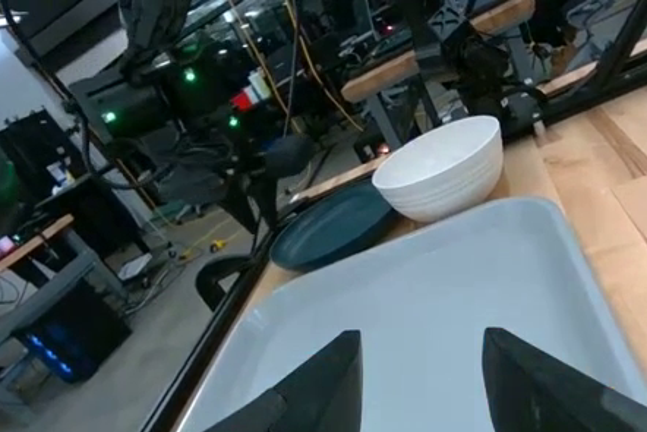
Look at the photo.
Prompt: In the frame, is the tray at (489, 270) right or left of the jaws?
Response: Right.

Prompt: In this photo, which way must the tray at (489, 270) travel vertically to reach the bowl at (434, 180): up or down?
Response: Up.

Prompt: The gripper should back off from the bowl at (434, 180); which way should it move sideways?
Response: Left.

